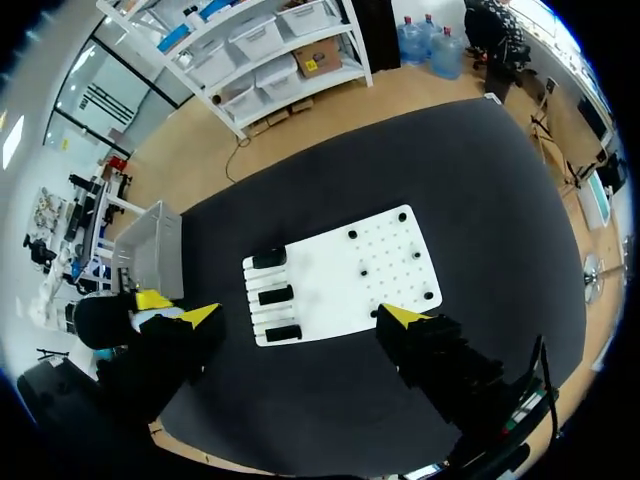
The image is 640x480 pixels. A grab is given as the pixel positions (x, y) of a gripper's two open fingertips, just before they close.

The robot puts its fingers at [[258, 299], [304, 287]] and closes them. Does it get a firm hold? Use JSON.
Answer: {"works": true}

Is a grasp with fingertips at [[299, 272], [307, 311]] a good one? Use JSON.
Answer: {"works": false, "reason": "slips"}

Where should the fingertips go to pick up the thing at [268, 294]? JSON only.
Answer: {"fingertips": [[277, 283], [283, 308]]}

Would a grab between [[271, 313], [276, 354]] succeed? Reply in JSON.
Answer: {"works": true}

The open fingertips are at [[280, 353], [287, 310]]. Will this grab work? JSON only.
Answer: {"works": true}

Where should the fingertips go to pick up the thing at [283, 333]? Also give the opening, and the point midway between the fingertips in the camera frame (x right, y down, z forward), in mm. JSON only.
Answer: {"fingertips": [[284, 319], [288, 345]], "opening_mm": 43, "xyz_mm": [-32, 152, 299]}

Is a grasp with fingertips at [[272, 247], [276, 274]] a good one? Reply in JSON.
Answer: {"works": true}

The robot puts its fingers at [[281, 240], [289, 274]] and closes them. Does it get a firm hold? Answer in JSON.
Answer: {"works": true}

